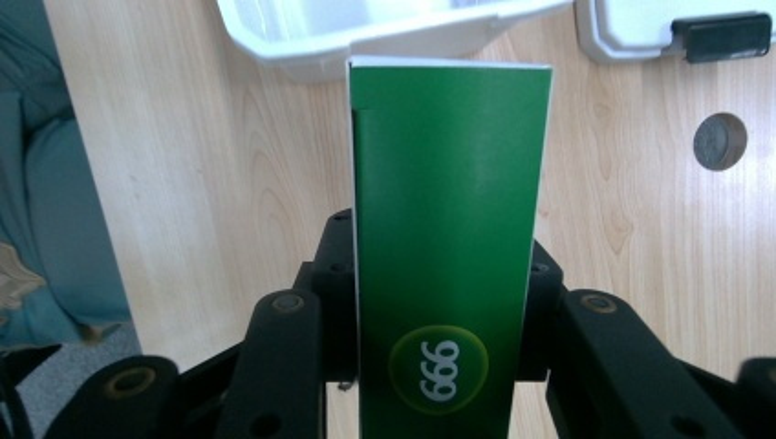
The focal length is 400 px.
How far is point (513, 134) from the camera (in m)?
0.06
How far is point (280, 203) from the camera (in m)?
0.32
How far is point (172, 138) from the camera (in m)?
0.30
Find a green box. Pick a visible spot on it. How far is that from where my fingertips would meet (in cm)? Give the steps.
Where the fingertips would meet: pixel (418, 249), depth ≈ 11.2 cm
Green box: pixel (451, 114), depth ≈ 6.2 cm
Ahead = object depth - fingertip depth = 6.2 - 11.2 = -5.0 cm
Right of the fingertips ≈ 0.1 cm
Down from the fingertips ≈ -2.5 cm
Straight-line distance = sqrt(ahead^2 + right^2 + down^2) = sqrt((-5.0)^2 + 0.1^2 + (-2.5)^2) = 5.6 cm
